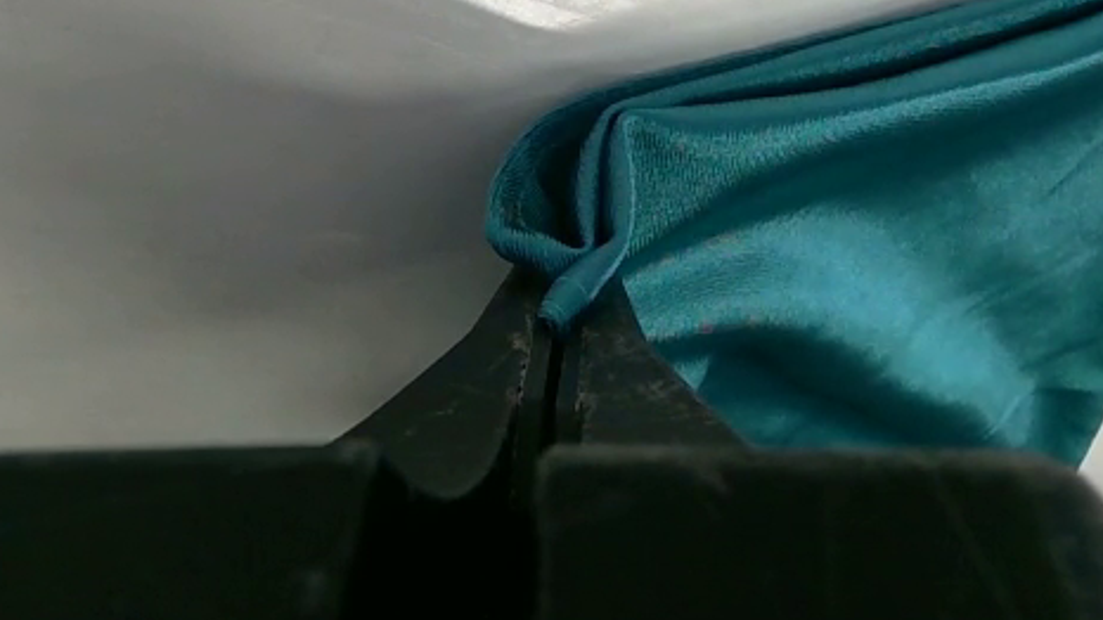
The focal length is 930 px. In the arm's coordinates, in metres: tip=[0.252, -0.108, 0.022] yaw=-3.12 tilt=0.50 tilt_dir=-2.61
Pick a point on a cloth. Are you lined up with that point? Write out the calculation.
Cloth: pixel (912, 233)
Where the gripper would land: (551, 249)
Gap right in the picture ~ 0.086 m
Gap up in the picture ~ -0.032 m
Picture right, in the arm's axes = (cos(yaw), sin(yaw)) = (cos(-3.12), sin(-3.12)) = (-1.000, -0.022)
Picture up, in the arm's axes = (-sin(yaw), cos(yaw)) = (0.022, -1.000)
Move = gap right * picture right + gap up * picture up = 0.086 * (-1.000, -0.022) + (-0.032) * (0.022, -1.000) = (-0.087, 0.030) m
Target = tip + move = (0.252, -0.108) + (-0.087, 0.030) = (0.165, -0.078) m
Distance to move = sqrt((-0.087)**2 + 0.030**2) = 0.092 m
Lined up (within 0.02 m)? 0.092 >= 0.02, so no
